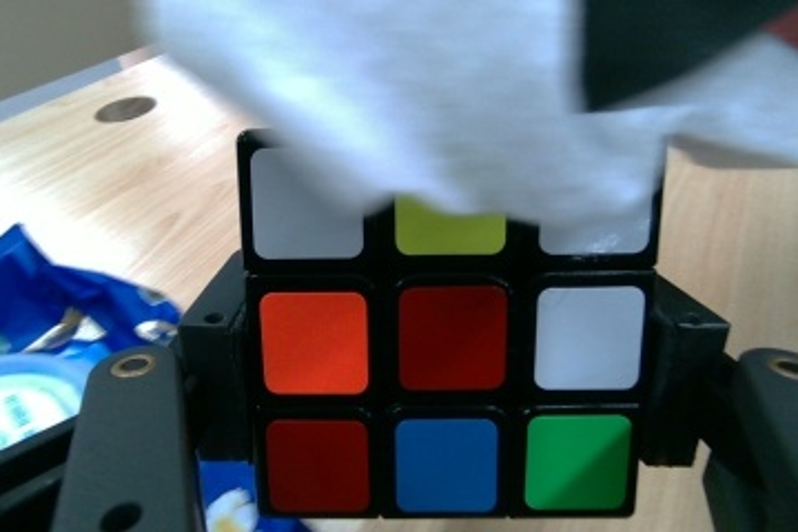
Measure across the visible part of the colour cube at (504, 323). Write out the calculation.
Physical span ~ 6.0 cm
Edges: (247, 323), (646, 323)
Span in the image = 646 - 247 = 399 px
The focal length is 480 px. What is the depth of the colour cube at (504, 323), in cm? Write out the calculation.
Distance from the camera = focal length * physical span / span in the image = 480 * 6.0 / 399 = 7.2 cm
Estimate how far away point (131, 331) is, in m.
0.188
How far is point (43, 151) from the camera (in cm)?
35.2
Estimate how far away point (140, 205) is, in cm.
29.0
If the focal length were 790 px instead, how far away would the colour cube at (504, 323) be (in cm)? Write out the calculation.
Distance from the camera = focal length * physical span / span in the image = 790 * 6.0 / 399 = 11.9 cm
